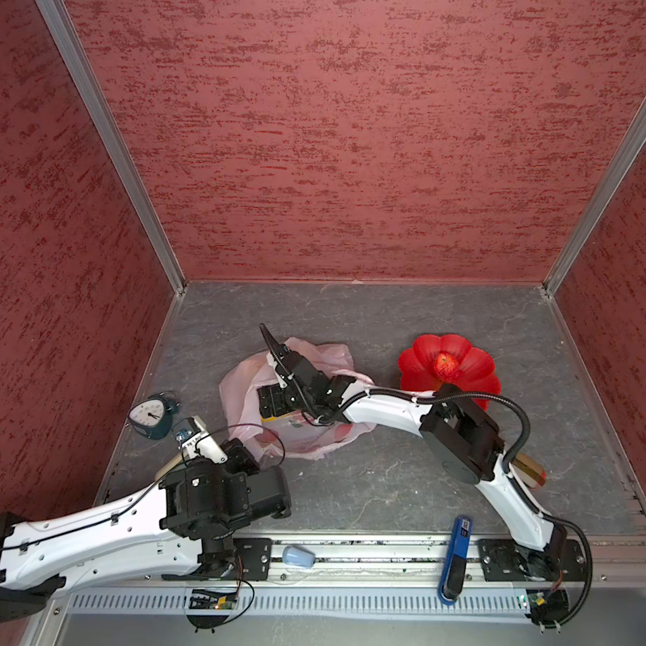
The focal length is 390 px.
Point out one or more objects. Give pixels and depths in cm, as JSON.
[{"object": "blue black handheld device", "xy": [452, 578], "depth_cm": 69.4}, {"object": "front aluminium rail", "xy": [341, 561], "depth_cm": 76.7}, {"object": "green alarm clock", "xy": [151, 416], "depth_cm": 90.3}]
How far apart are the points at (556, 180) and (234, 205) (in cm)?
84.2
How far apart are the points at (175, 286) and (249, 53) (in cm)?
73.4
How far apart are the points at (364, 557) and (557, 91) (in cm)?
104.5
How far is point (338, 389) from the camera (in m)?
0.713
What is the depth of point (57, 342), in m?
0.752
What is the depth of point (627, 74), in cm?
81.5
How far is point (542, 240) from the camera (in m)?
1.150
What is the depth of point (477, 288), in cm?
123.9
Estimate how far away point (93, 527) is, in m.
0.455
